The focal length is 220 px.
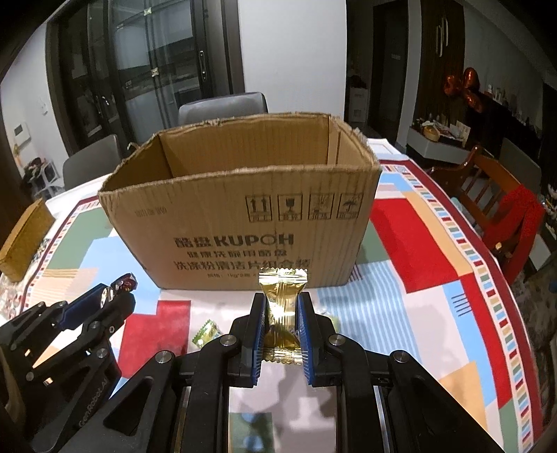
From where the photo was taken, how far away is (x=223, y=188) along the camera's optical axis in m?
0.137

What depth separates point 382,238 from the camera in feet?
0.928

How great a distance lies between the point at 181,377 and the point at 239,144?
25.6 cm

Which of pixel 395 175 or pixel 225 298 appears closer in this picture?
pixel 225 298

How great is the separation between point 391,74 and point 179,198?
3135mm

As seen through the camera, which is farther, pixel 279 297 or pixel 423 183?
pixel 423 183

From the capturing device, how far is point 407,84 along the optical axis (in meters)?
1.736

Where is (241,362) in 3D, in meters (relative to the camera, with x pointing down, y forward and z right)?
(0.046, 0.063, -0.013)

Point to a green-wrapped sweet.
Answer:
(206, 331)

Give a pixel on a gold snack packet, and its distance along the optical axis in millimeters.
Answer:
(283, 300), 111 millimeters

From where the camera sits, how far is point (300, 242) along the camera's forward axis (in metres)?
0.174

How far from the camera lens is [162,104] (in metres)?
1.143

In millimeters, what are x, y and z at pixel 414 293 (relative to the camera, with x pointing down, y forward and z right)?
(79, 214, 164)

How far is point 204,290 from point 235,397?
0.127 metres

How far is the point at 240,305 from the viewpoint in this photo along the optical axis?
22.2 cm

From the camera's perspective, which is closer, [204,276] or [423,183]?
[204,276]

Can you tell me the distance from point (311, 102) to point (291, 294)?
51.16 inches

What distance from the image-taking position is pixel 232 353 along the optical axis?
0.066 metres

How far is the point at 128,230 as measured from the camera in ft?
0.530
